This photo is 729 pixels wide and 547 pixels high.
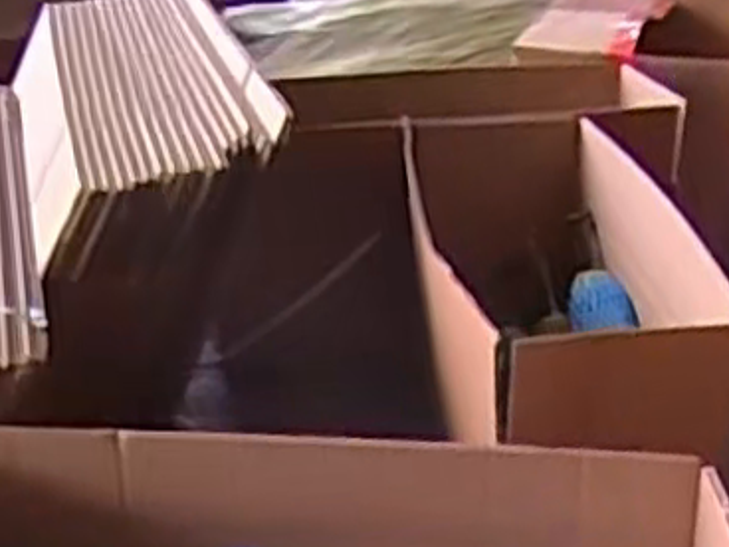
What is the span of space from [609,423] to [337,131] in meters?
0.44

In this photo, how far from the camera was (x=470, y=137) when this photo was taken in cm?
123.0

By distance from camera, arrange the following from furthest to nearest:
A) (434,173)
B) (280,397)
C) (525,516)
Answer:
(280,397) > (434,173) > (525,516)

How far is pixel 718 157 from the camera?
1485 millimetres

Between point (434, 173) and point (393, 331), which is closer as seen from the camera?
point (434, 173)

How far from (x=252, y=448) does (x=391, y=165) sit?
0.42 meters

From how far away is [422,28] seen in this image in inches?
75.25

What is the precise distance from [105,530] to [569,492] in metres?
0.30

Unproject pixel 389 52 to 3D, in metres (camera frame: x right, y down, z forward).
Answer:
(0.037, -0.316, 1.903)

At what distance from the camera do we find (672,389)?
2.892 ft

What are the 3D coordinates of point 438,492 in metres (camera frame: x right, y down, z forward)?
(0.048, 0.143, 0.849)

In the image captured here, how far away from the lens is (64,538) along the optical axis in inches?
34.27

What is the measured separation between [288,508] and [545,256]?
0.54 m

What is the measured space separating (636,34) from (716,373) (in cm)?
77.2

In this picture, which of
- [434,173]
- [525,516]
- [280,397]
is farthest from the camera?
[280,397]

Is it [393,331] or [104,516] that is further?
[393,331]

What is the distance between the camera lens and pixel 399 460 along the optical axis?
84.9 cm

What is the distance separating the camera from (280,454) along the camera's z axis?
857mm

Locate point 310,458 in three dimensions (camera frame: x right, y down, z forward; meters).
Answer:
(-0.035, 0.121, 0.855)

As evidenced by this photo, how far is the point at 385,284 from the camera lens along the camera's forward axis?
4.304ft

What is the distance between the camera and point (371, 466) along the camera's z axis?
852 mm

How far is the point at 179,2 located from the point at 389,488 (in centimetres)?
79.4
